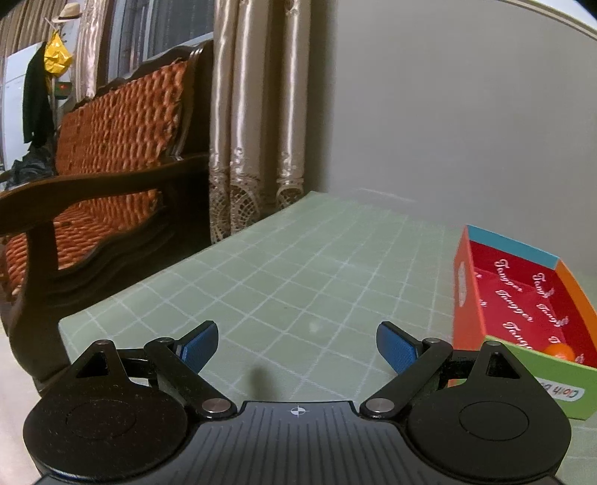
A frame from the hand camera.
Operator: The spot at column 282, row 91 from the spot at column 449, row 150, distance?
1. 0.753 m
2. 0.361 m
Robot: 2
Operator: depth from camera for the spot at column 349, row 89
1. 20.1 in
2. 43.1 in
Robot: 1
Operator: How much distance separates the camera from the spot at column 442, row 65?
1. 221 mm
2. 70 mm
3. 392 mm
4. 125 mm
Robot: 3
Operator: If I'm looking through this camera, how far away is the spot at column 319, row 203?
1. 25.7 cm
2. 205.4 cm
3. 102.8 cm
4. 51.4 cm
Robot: 4
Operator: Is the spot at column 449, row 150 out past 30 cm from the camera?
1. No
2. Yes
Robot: 2
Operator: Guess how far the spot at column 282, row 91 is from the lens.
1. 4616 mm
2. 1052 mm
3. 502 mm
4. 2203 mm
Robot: 3
